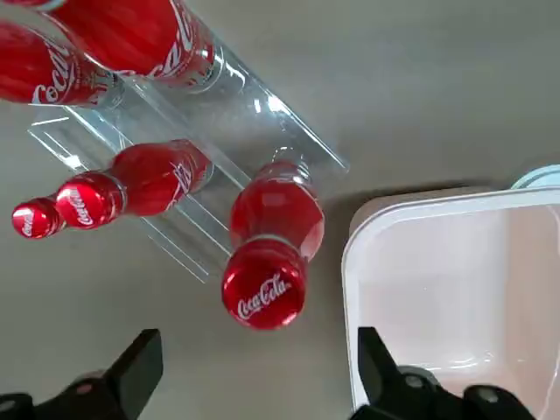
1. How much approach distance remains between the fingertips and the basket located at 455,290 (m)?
0.291 metres
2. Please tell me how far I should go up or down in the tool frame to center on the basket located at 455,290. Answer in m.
down 0.085 metres
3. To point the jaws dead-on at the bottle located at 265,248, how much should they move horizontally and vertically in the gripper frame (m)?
right 0.003 metres / up 0.046 metres
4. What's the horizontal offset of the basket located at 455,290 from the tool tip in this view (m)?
right 0.242 metres
